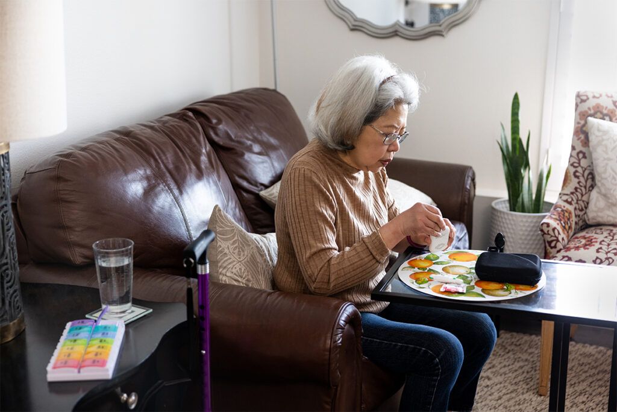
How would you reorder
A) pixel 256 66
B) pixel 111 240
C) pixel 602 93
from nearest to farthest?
pixel 111 240, pixel 602 93, pixel 256 66

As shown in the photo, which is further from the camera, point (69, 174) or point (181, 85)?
point (181, 85)

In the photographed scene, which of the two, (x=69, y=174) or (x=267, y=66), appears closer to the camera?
(x=69, y=174)

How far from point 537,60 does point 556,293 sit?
1730mm

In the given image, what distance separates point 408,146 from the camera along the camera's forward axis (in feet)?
10.9

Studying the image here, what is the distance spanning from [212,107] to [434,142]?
126cm

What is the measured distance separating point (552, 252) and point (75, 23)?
5.90 feet

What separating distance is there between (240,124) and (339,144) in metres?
0.75

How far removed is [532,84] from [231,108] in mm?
1400

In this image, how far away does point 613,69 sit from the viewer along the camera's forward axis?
9.74ft

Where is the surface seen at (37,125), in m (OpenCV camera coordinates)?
(-0.51, -0.15, 1.29)

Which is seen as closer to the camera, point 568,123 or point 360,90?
point 360,90

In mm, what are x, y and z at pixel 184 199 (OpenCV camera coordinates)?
(-351, -19, 1943)

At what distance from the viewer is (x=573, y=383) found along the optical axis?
2398 mm

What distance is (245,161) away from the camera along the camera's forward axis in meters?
2.36

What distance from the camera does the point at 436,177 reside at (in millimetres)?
2830

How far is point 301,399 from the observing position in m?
1.54

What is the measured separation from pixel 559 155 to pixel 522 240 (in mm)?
499

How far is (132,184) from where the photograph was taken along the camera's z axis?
1810 mm

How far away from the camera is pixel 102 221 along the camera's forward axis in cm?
169

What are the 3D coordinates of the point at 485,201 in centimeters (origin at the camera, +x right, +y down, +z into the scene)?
(82, -2, 316)

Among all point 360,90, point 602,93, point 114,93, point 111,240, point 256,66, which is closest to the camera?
point 111,240

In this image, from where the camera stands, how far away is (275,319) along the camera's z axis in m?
1.49
